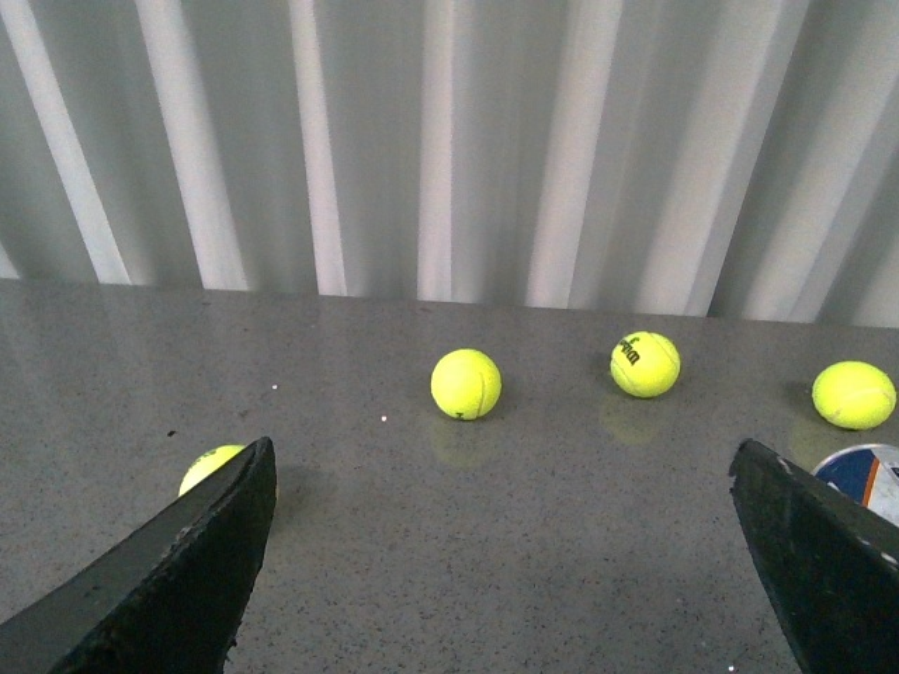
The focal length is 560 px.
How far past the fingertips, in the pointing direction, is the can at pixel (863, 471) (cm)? 16.8 centimetres.
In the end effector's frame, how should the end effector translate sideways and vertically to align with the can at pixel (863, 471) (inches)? 9.3 inches right; 6.2 inches down.
